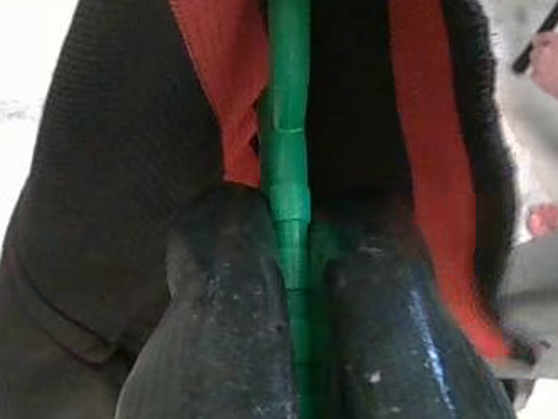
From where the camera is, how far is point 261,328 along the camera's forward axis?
64mm

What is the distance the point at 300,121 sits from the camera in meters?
0.091

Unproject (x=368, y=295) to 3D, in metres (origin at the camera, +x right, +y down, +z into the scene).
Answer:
(0.009, 0.009, 0.068)

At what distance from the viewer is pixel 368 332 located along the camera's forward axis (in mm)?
66

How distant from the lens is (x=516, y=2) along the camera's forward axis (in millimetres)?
1192

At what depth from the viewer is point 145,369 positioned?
6.2 cm

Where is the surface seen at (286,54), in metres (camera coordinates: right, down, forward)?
(0.001, -0.021, 0.093)

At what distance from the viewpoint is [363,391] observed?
2.43 inches

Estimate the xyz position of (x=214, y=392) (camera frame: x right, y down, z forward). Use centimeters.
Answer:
(-0.5, 1.6, 5.7)

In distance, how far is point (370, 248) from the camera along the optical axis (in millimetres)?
76

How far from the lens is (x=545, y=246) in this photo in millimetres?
397

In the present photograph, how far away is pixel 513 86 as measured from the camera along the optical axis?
3.632 ft
